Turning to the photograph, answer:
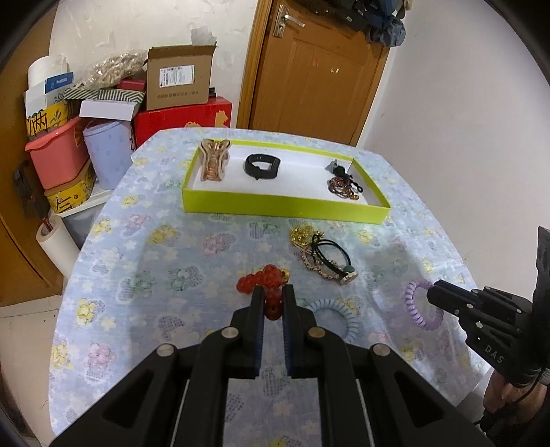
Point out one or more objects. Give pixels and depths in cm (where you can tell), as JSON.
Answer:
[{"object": "lime green tray", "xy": [282, 203], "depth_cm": 24.0}, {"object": "black band", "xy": [262, 165]}, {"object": "red bead bracelet", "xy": [264, 280]}]

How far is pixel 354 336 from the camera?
0.544 feet

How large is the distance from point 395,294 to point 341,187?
0.185 metres

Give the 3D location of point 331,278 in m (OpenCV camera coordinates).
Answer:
(0.061, 0.043, 0.208)

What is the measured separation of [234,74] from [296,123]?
1.473ft

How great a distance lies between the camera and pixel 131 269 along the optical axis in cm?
17.1

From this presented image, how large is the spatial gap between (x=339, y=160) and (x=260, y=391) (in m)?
0.375

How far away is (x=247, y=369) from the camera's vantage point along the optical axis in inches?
2.28

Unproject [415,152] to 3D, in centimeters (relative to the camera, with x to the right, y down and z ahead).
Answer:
(91.8, -53.4, 105.4)

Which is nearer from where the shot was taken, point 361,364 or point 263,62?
point 361,364

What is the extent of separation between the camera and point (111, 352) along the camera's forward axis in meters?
0.114

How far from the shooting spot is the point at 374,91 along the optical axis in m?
1.061

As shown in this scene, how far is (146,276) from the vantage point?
170mm

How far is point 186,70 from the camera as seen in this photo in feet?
1.775

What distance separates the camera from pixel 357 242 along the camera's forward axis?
0.252 metres

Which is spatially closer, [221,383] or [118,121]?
[221,383]

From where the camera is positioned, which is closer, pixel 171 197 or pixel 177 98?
pixel 171 197

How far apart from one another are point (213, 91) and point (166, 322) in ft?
3.162
